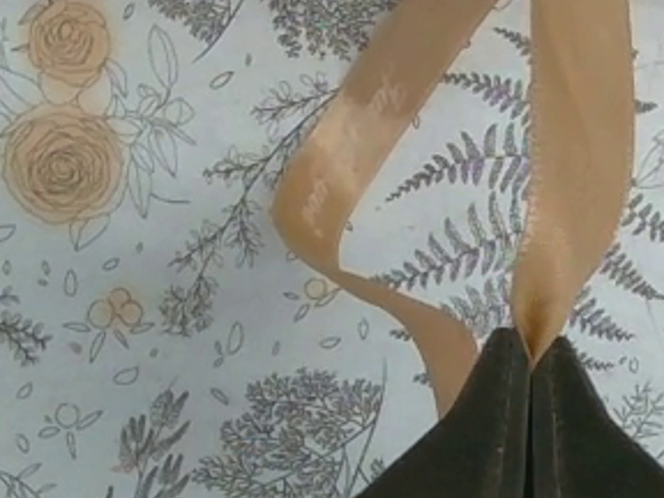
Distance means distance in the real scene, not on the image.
A straight line from pixel (416, 174) to pixel (95, 47) would be 113 millimeters long.
Seen from the camera, pixel (47, 464) lies at a depth of 367 millimeters.
The straight-line distance between pixel (390, 26) and pixel (400, 393) is 126 millimeters.
Pixel (416, 174) has a depth from the camera of 341 millimeters.
Pixel (522, 476) is at a depth of 95 millimeters.
